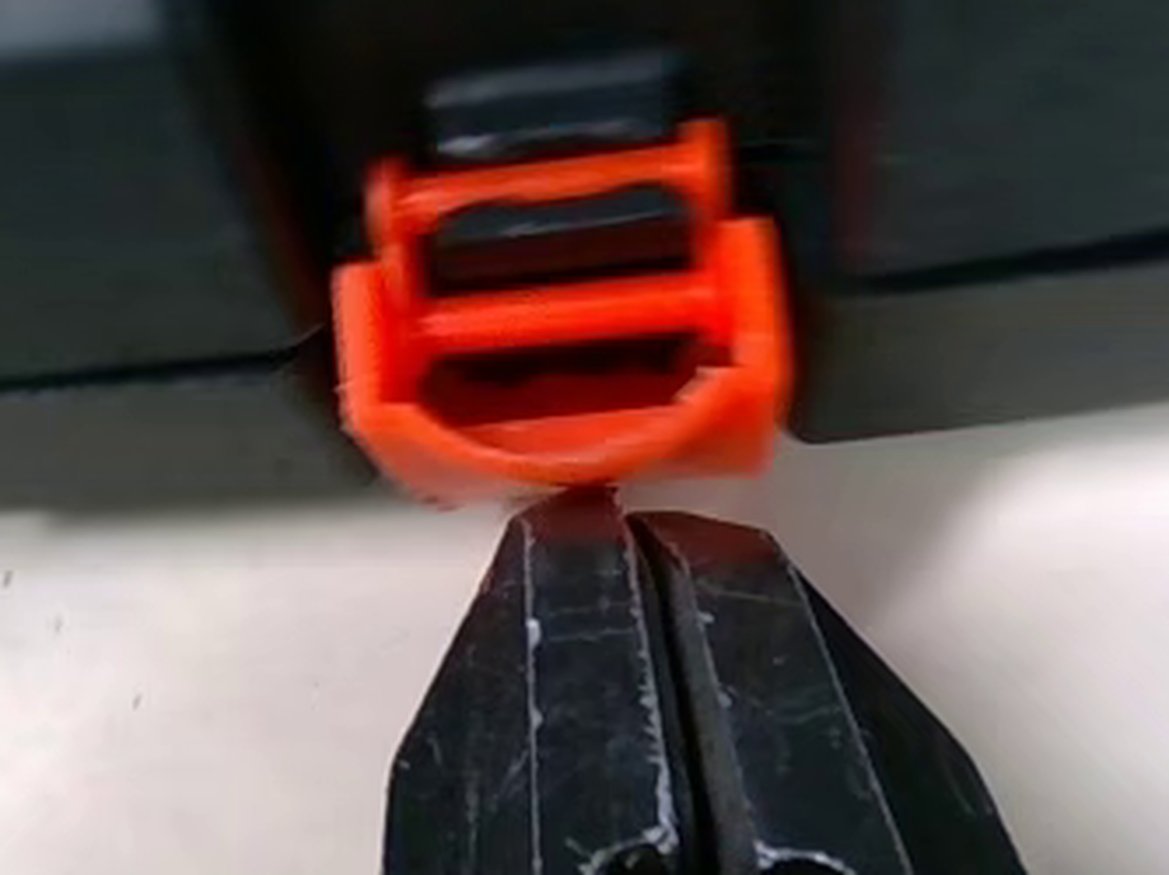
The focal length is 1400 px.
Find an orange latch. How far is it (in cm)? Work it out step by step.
Position in the image: (484, 390)
Endpoints: (338, 333), (780, 289)
Apparent span = √((780 - 338)² + (333 - 289)²) = 444 px
Actual span ≈ 2.6 cm
Depth = focal length × actual span / apparent span = 1400 × 2.6 / 444 = 8.2 cm
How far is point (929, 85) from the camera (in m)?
0.072
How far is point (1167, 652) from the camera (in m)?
0.108
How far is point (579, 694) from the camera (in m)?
0.073
